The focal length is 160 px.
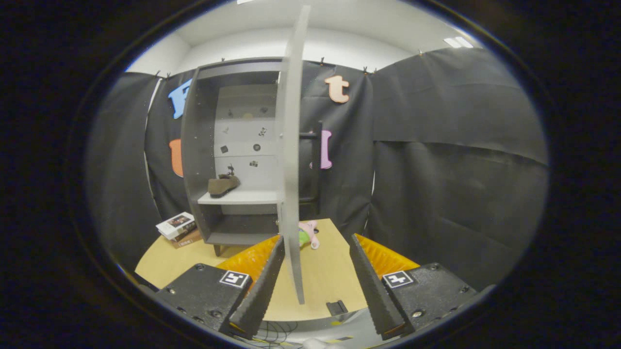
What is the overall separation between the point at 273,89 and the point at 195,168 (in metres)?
0.581

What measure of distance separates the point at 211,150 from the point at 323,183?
0.815 meters

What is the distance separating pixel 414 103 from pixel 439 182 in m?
0.532

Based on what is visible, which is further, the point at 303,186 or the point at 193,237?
the point at 303,186

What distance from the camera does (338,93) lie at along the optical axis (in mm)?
1016

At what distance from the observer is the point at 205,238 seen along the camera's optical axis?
0.511 metres

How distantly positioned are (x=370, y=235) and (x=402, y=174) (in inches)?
26.19

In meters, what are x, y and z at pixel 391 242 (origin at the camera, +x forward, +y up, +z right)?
(0.913, -0.541, 0.542)

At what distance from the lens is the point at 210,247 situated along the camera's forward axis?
613mm

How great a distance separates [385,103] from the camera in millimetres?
912

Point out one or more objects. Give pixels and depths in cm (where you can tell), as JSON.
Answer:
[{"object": "tan tabletop", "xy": [330, 281], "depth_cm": 47.8}, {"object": "shoe cabinet", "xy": [204, 160], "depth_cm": 57.9}, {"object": "cabinet door", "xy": [292, 145]}, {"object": "pink-green soft toy", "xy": [308, 235], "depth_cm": 75.6}, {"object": "dark bar handle", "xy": [318, 162]}]

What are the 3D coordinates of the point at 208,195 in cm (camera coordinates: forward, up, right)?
(56.7, -9.6, -46.7)

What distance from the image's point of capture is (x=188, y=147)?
0.433 meters

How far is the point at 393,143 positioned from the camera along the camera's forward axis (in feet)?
3.001

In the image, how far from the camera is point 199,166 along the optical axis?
0.529m

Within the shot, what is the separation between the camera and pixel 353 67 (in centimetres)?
98.7

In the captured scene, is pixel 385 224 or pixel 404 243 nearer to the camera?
pixel 404 243

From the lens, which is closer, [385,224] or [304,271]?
[304,271]
